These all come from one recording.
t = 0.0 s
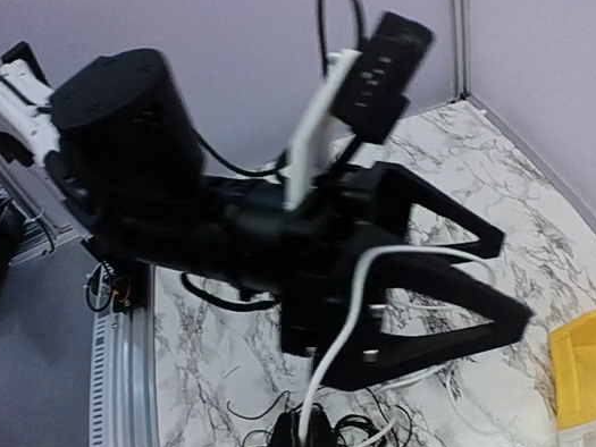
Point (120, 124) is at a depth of 0.14 meters.
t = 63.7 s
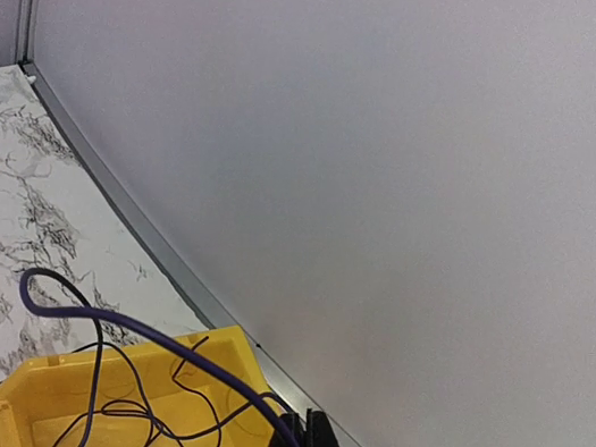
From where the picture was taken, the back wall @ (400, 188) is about 0.22 meters away.
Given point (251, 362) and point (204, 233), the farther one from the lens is point (204, 233).
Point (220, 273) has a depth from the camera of 0.35 meters.
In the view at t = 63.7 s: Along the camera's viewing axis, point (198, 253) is 0.36 meters out.
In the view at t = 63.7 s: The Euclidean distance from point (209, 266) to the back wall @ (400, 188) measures 0.20 meters.
